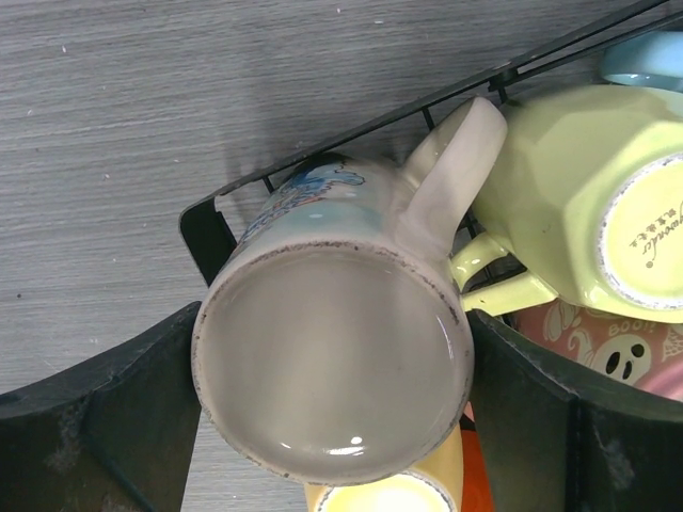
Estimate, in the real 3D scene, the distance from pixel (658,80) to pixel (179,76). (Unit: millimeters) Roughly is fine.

227 mm

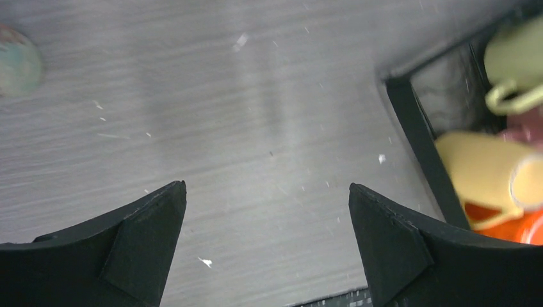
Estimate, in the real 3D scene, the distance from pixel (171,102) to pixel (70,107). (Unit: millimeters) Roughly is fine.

117 mm

